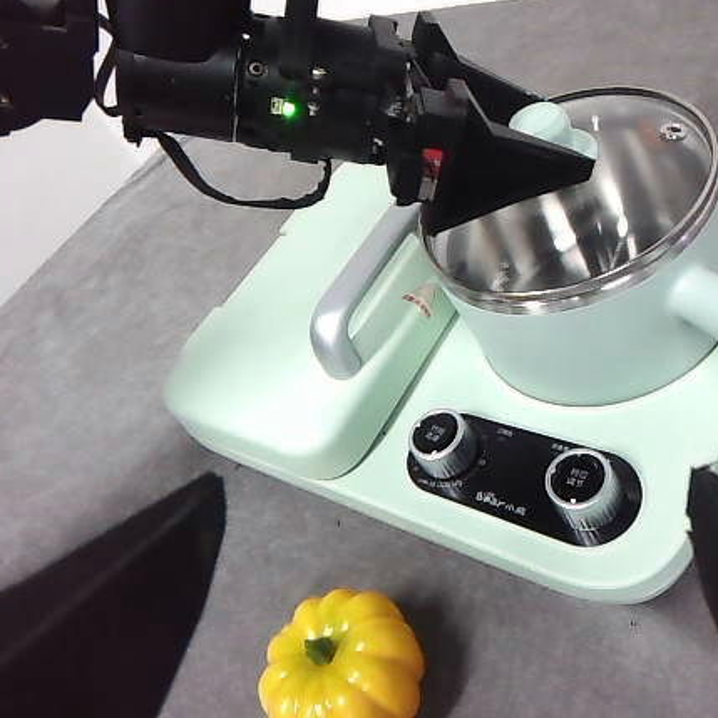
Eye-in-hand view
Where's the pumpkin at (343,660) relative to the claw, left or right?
Left.

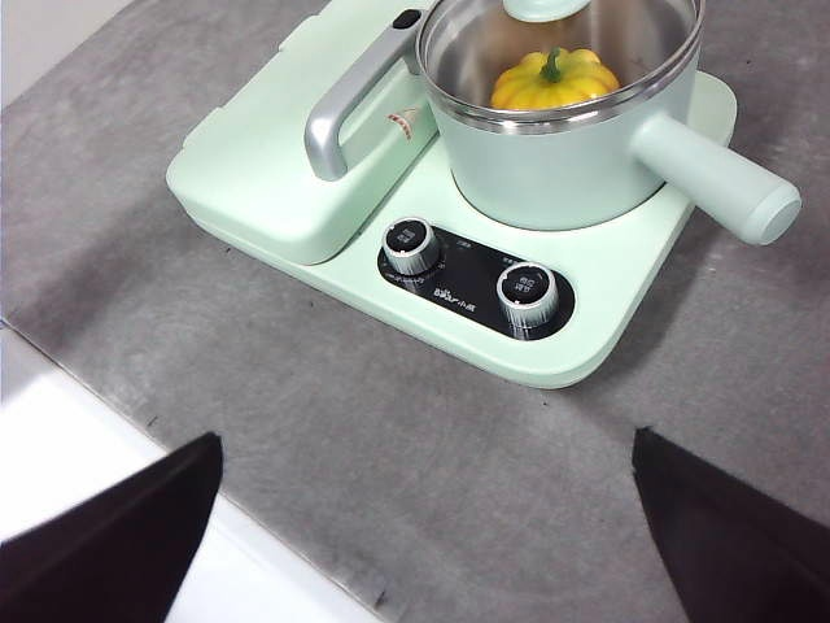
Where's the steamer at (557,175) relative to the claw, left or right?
Right.

